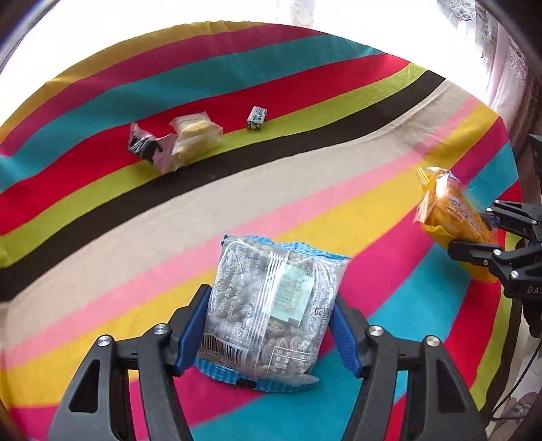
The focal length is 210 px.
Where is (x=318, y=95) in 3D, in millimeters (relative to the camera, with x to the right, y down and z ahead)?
(81, -220, 274)

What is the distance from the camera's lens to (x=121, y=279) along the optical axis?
0.427 feet

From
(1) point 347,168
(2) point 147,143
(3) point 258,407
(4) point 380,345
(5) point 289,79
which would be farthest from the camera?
(5) point 289,79

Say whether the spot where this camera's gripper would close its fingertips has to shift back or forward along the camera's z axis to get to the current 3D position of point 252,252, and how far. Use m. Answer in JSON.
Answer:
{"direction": "back", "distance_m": 0.020}

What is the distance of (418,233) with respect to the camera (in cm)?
17.0

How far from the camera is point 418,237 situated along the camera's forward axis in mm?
167

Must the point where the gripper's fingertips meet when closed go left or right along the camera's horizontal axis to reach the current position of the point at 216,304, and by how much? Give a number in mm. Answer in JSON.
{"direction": "left", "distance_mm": 25}

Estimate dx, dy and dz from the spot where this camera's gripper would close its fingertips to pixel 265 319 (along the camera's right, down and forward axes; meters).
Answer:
(-0.001, 0.005, -0.038)

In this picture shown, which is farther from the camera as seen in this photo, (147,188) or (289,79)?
(289,79)

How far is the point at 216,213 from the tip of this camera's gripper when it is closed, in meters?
0.078

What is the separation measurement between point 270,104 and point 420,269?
0.925 feet

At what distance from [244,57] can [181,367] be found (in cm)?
34.4

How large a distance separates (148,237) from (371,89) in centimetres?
40.5

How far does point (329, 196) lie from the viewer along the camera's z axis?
0.190 meters

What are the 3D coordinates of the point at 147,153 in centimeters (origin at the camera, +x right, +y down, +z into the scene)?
(-12.5, -8.3, 18.1)

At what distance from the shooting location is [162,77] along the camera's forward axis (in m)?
0.192

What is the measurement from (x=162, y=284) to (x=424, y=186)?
0.711 feet

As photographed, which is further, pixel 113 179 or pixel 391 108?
pixel 391 108

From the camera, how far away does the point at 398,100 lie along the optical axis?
0.857 ft

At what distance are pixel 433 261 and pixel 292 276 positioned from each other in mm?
153

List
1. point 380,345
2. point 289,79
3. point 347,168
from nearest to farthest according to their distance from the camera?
1. point 380,345
2. point 347,168
3. point 289,79

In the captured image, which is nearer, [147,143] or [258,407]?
[258,407]

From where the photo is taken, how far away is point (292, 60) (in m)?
0.246

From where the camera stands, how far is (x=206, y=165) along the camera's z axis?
0.687 ft

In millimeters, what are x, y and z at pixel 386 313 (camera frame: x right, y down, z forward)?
(86, 58, 125)

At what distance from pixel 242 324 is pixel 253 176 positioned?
5.79 inches

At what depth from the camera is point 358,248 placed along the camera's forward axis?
0.516 feet
